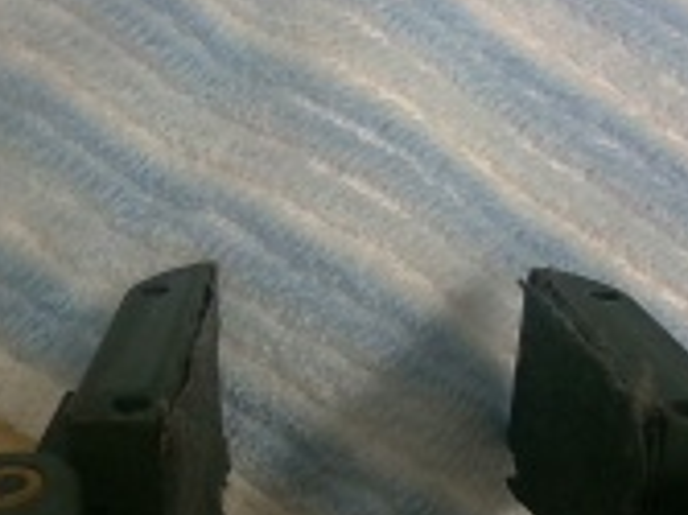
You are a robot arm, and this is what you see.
Input: how far away is the towel at (446, 67) from the point at (273, 496)
(in meters) Answer in JSON.
Output: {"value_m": 0.065}
Input: What's the additional depth of the point at (129, 43) compared with the point at (570, 381) (meters)? Answer in JSON.
Output: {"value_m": 0.035}
Input: Report the depth value at the towel at (446, 67). (in meters) Answer in JSON.
Output: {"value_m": 0.131}
Input: Estimate depth: the point at (241, 67). (in meters) Answer in JSON.
Output: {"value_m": 0.125}
